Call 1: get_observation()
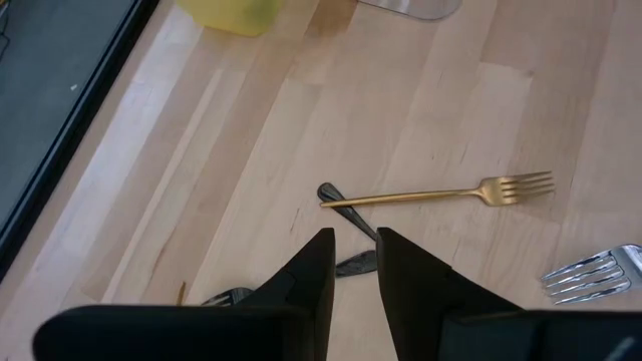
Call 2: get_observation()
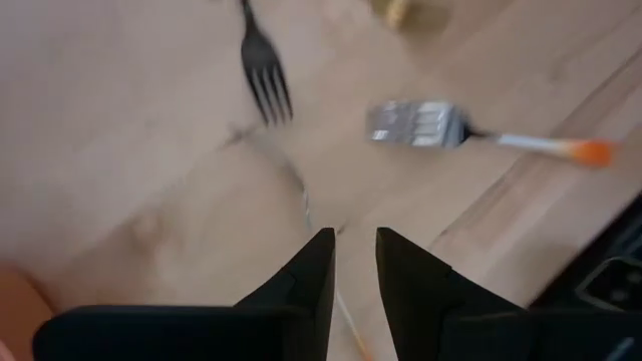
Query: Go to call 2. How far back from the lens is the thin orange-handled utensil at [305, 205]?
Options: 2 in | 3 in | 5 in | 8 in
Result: 8 in
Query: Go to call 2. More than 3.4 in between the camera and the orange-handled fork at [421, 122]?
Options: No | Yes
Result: Yes
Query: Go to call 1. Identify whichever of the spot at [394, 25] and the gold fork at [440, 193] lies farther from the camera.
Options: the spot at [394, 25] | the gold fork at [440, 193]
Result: the spot at [394, 25]
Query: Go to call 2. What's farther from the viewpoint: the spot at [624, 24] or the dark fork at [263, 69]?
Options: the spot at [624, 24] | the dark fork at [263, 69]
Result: the spot at [624, 24]
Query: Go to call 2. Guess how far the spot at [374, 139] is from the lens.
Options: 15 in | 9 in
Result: 9 in
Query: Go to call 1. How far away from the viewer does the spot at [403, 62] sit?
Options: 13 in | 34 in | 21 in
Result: 13 in
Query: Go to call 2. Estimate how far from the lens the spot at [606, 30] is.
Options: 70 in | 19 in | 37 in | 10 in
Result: 10 in
